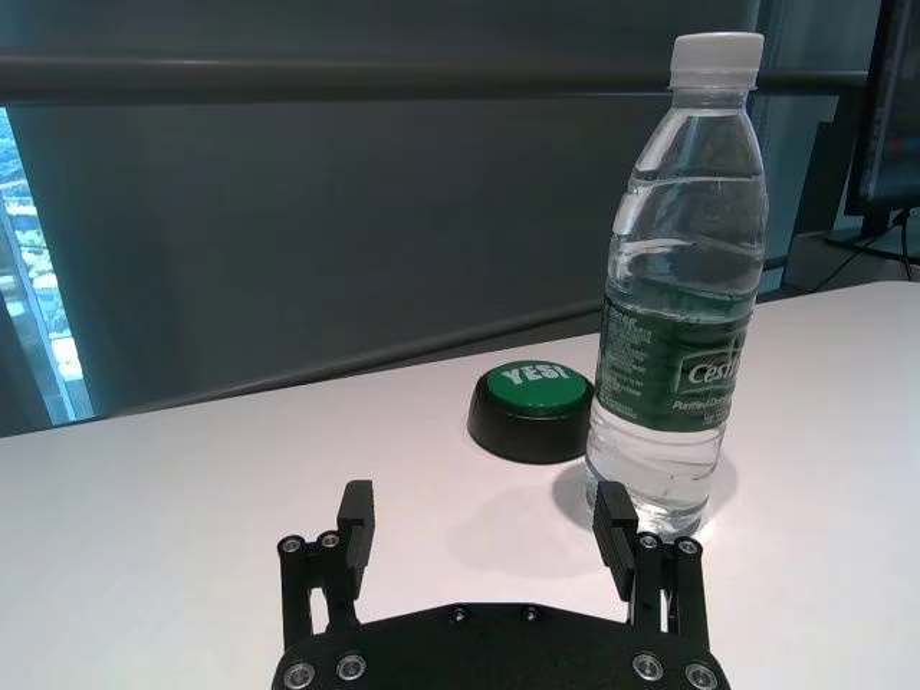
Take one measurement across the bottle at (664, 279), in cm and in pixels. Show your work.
Real size ~ 5.8 cm
Edge pixels: (608, 272), (755, 292)
Apparent size = sqrt((755 - 608)**2 + (292 - 272)**2) = 148 px
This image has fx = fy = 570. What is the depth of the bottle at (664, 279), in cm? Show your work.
Distance = focal length * real size / apparent size = 570 * 5.8 / 148 = 22.3 cm
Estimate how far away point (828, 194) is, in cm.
111.6
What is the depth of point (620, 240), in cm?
23.9
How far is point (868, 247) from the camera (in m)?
0.998
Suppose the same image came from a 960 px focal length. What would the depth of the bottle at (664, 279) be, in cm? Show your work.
Distance = focal length * real size / apparent size = 960 * 5.8 / 148 = 37.6 cm
